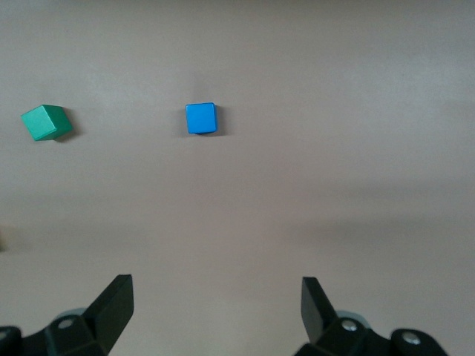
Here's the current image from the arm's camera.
Q: Which way, right or left, should the green cube at 47,122 be shifted to be centred horizontally in the image?
A: right
Q: Taking the blue cube at 202,119 as reference, does the green cube at 47,122 lie to the right or left of it in the picture?
A: left
Q: Would a finger opening of 3 inches be too small for the blue cube at 202,119?
A: no
